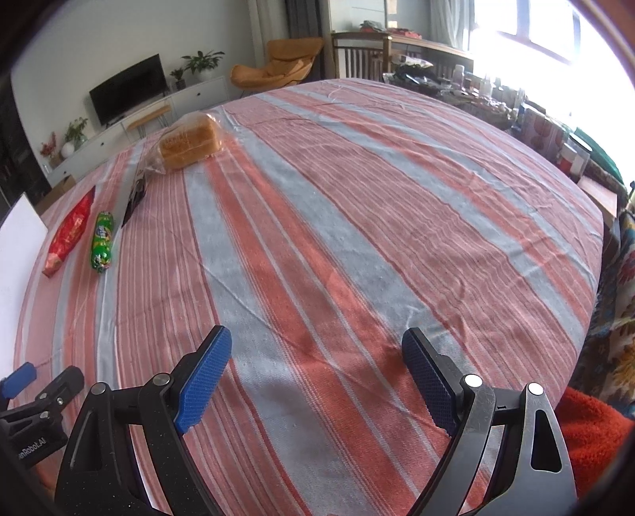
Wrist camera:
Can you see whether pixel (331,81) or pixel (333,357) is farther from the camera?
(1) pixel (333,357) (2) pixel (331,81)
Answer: 2
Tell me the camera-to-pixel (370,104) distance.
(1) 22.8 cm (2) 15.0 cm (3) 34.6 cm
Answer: 3
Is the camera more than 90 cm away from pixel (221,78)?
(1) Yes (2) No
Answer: 1
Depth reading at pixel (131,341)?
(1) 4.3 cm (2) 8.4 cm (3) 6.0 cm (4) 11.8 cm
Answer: 4
